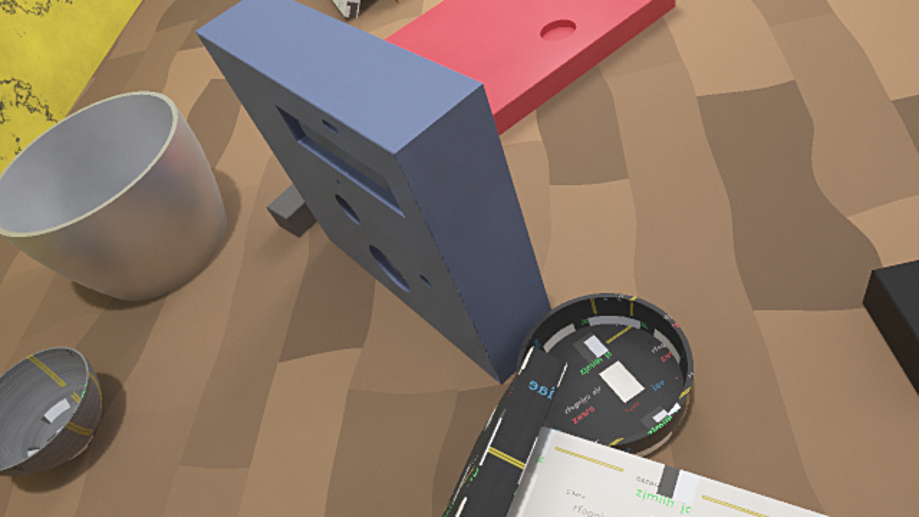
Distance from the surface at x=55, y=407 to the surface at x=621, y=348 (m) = 0.383
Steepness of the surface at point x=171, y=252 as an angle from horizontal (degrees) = 76
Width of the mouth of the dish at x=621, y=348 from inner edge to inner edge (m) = 0.083
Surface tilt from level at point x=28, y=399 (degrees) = 59
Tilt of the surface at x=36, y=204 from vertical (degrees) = 7
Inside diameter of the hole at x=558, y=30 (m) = 0.031
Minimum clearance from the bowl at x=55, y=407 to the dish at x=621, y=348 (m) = 0.269
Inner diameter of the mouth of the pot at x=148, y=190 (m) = 0.142
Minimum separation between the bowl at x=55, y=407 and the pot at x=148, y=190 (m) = 0.054
